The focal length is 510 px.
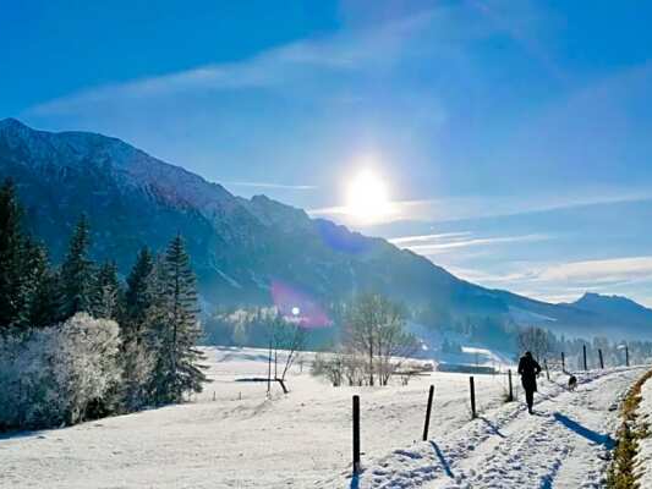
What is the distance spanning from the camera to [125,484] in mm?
15951

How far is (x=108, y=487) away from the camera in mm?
15754

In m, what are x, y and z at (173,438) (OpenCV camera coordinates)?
(-8.20, 10.41, 27.49)

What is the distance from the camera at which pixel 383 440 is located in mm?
20968

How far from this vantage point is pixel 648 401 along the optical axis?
62.7ft

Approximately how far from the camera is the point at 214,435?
2744cm

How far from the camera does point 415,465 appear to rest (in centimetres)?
1200

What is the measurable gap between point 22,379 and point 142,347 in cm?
1706

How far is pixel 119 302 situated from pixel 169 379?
10.2m

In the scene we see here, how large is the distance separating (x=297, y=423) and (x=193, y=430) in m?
6.34

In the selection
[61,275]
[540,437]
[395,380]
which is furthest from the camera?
[395,380]

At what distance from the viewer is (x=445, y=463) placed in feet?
40.3

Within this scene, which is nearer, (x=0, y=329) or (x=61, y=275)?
(x=0, y=329)

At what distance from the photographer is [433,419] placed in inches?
939

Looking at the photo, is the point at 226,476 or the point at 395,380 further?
the point at 395,380

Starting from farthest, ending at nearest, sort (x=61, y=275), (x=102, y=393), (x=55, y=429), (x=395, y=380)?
(x=395, y=380)
(x=61, y=275)
(x=102, y=393)
(x=55, y=429)

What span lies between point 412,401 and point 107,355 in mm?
25983

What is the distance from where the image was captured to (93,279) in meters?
57.2

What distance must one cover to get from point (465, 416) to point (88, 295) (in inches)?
1700

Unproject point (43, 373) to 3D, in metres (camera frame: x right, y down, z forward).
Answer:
(-19.82, 9.07, 36.08)

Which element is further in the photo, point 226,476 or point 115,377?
point 115,377

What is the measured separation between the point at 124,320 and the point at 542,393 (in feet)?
143

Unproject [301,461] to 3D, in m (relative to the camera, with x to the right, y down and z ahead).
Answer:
(-0.84, 7.50, 17.64)
